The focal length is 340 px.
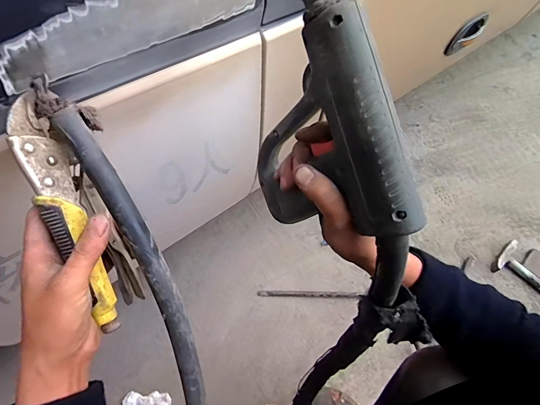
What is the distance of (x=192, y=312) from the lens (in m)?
0.944

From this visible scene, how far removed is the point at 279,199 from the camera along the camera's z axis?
35.0 cm

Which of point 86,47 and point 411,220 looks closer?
point 411,220

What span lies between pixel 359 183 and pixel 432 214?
1.011 meters

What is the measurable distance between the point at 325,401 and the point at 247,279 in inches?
14.39

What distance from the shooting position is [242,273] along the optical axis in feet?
3.299

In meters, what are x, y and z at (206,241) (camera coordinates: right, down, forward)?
(-0.195, 0.121, 1.074)

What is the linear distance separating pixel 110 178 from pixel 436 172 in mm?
1225

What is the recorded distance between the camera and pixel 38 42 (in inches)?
11.50

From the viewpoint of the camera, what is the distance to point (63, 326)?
267mm

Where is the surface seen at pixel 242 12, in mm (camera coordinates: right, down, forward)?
(-32, -225, 406)

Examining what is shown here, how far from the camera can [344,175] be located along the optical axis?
263 mm

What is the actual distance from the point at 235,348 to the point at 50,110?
2.501ft

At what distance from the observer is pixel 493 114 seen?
147.0cm

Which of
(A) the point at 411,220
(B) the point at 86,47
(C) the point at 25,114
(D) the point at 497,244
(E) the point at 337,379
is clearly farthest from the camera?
(D) the point at 497,244

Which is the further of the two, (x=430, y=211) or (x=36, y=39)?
(x=430, y=211)

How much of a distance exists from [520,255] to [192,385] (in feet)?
3.622

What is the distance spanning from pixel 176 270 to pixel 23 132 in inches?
30.44

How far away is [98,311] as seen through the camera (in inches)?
12.31

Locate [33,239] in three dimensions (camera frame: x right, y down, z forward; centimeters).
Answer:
(-19.9, 3.1, 29.4)

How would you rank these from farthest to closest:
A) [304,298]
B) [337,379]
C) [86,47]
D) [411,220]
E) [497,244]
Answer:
[497,244], [304,298], [337,379], [86,47], [411,220]

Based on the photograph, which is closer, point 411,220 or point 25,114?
point 411,220

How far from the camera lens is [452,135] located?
1.401 metres
